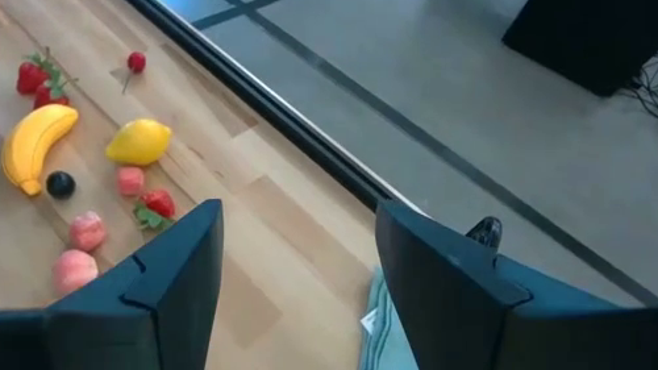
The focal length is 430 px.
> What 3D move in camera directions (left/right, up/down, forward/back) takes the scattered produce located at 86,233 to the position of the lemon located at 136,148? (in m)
Right: 0.025 m, up: 0.068 m, forward: 0.050 m.
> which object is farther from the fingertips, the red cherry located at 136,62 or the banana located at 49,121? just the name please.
The red cherry.
